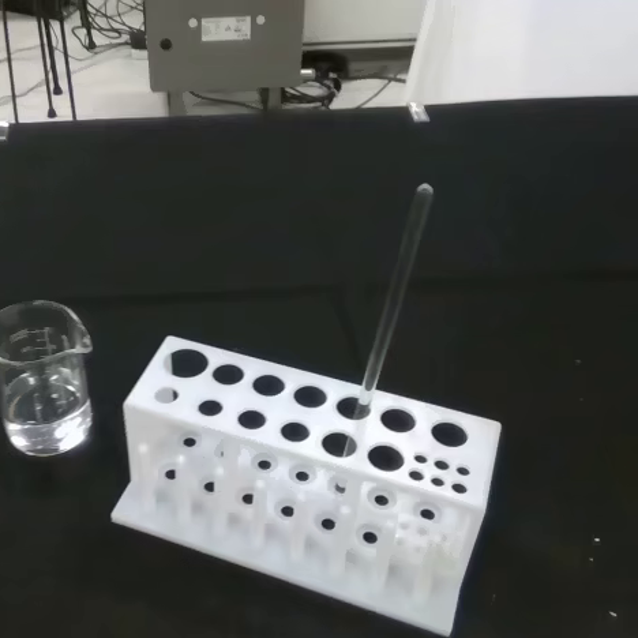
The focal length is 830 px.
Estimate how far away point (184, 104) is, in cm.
265.5
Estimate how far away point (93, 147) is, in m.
0.963
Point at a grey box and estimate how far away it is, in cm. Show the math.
Location: (225, 38)
Endpoints: (149, 45), (301, 45)
Size in pixels = 301 - 149 = 152 px
Actual size ~ 44.4 cm
Depth = focal length * actual size / size in pixels = 830 * 44.4 / 152 = 242.4 cm
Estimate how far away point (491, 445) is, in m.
0.507
